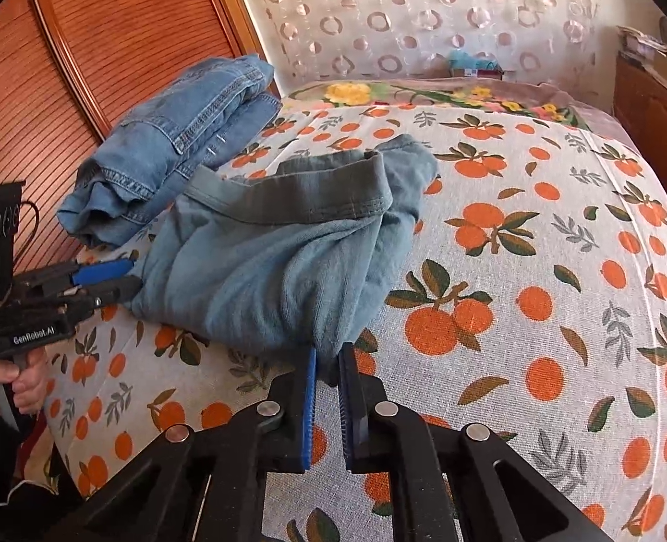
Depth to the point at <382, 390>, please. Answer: Close to 3.6in.
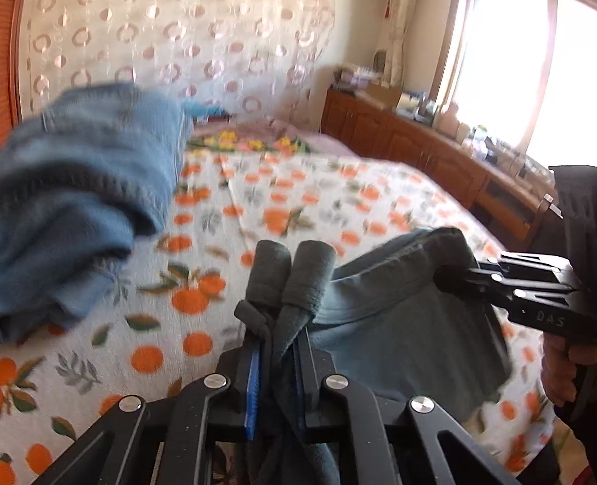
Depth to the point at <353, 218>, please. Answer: Close to 12.7in.
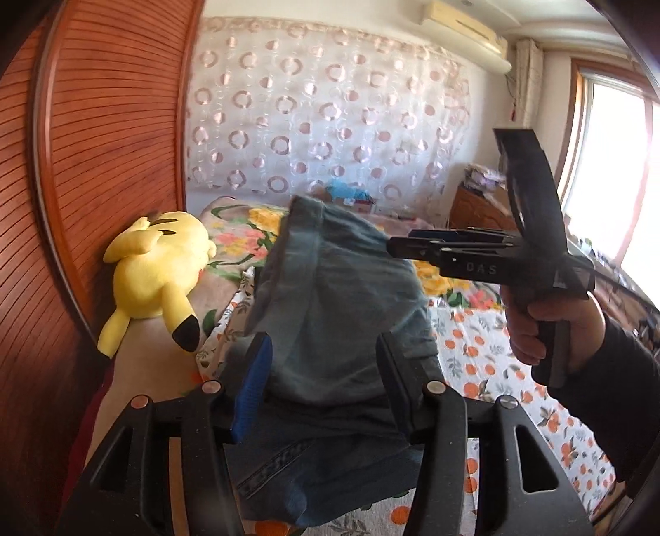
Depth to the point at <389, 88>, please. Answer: Close to 58.7in.
